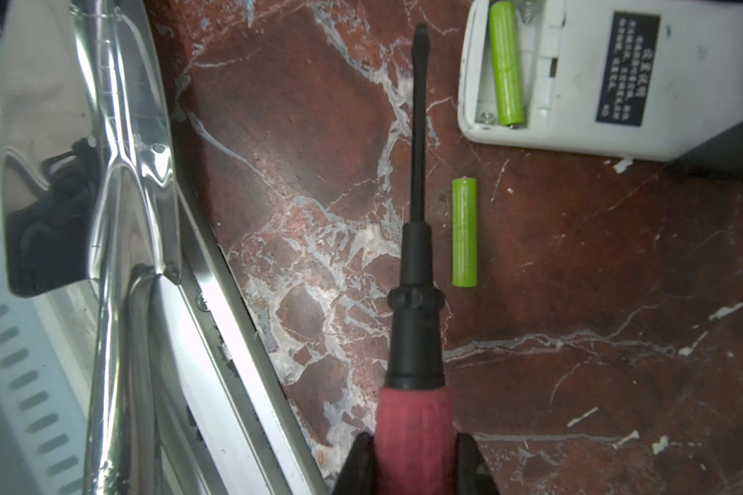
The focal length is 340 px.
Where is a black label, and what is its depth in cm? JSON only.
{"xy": [631, 53], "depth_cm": 12.7}
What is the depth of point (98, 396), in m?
0.14
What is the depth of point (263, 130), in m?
0.15
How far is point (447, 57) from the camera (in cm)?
14.8
